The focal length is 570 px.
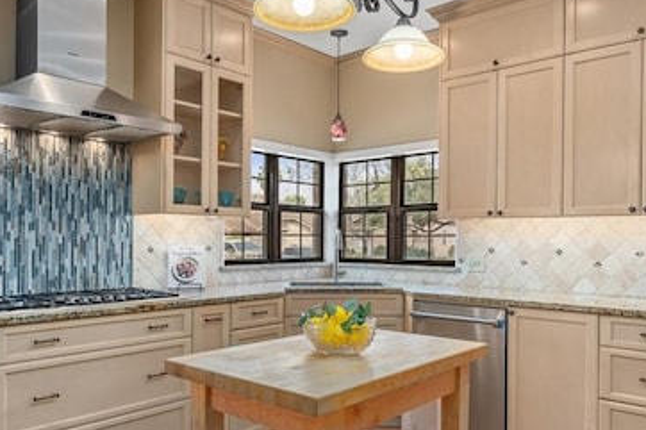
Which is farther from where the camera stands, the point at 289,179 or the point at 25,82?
the point at 289,179

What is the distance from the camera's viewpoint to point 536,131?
11.6 ft

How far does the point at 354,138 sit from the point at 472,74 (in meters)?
1.28

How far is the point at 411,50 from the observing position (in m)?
2.33

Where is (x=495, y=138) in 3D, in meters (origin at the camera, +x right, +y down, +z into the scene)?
(1.10, -0.49, 3.69)

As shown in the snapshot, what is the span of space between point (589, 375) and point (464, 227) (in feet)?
4.79

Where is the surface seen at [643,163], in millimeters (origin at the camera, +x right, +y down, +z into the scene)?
(1739, -277, 3116)

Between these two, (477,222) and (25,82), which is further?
(477,222)

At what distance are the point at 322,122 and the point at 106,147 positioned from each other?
1937mm

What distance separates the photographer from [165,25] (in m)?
3.40

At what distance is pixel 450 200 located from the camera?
12.7ft

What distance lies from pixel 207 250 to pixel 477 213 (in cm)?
184

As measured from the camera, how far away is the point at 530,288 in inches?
150

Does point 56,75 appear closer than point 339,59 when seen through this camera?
Yes

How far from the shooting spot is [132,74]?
3.58 m

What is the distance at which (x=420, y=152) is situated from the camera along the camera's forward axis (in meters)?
4.42

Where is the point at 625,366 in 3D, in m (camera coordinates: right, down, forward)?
(1.52, 0.76, 2.83)

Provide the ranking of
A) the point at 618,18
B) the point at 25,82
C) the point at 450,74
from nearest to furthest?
the point at 25,82, the point at 618,18, the point at 450,74

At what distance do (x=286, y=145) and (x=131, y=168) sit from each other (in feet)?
4.52

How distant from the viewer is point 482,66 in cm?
375

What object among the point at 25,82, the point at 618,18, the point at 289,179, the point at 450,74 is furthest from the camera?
the point at 289,179

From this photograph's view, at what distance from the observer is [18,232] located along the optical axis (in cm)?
306

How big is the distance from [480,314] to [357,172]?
1935 mm
